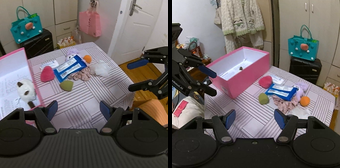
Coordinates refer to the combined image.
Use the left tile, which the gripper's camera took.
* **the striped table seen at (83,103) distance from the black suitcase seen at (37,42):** 79.6 cm.
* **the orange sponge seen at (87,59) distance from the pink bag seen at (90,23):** 71.4 cm.
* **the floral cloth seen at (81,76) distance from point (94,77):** 6.0 cm.
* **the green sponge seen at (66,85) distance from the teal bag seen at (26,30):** 73.3 cm.
